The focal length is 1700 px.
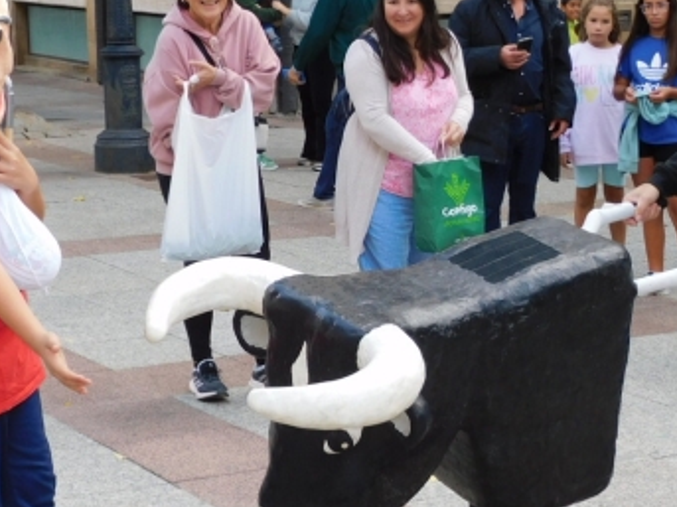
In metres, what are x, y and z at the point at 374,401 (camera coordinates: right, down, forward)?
(0.07, 0.31, 3.51)

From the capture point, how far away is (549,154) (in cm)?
920

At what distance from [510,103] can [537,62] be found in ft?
0.91

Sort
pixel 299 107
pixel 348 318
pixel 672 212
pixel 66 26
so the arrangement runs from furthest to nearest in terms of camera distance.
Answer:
pixel 66 26, pixel 299 107, pixel 672 212, pixel 348 318

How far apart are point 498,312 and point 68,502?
243 centimetres

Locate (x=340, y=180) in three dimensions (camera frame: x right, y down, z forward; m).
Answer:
(0.01, -0.31, 7.14)

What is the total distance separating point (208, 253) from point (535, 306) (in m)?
3.09

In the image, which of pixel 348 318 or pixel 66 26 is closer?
pixel 348 318

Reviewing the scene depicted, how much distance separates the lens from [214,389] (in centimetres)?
716

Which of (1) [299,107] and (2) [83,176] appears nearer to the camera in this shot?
(2) [83,176]

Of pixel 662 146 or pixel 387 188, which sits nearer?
pixel 387 188

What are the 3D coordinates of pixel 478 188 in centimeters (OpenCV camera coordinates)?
(56, -26, 677)

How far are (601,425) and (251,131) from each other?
3.03 meters

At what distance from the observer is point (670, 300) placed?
9274 mm

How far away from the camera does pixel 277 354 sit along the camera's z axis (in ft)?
13.1

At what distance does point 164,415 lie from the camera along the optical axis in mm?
6989

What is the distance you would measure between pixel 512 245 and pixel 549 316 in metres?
0.23

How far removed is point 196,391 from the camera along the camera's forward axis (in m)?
7.23

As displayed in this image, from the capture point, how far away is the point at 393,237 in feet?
23.0

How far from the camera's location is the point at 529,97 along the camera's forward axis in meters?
8.71

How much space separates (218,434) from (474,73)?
2614 mm

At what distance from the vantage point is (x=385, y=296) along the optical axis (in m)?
3.91

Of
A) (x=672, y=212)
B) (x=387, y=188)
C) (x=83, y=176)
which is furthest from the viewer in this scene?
(x=83, y=176)
